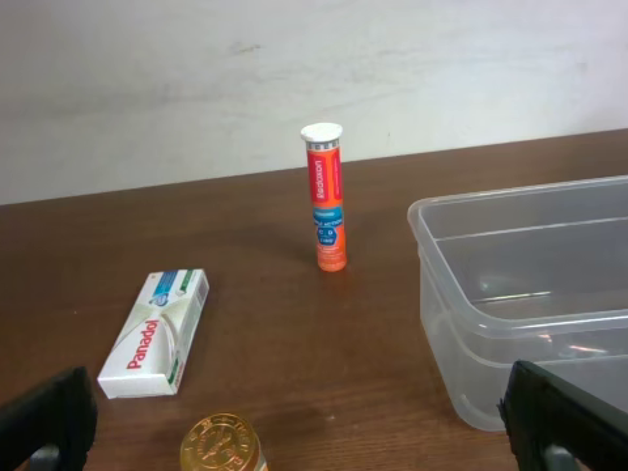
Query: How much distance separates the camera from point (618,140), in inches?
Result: Approximately 23.9 inches.
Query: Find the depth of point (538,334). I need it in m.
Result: 0.206 meters or so.
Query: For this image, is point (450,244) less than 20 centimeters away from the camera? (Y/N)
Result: N
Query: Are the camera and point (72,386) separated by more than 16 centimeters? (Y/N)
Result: N
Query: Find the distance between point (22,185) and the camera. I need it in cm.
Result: The depth is 60.2 centimeters.
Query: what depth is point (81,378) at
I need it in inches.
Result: The camera is 3.5 inches from point (81,378).
